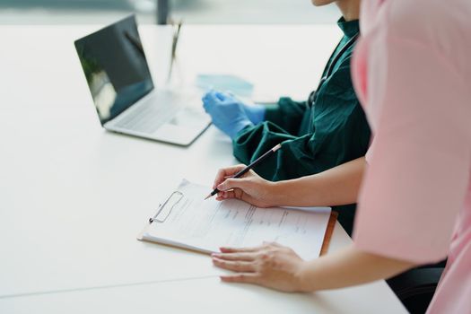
greater camera distance (the laptop, the clipboard) = laptop
length (the white form document) (feet) = 0.9
the clipboard longest dimension (feet) = 1.0
the laptop span (feet) = 1.0
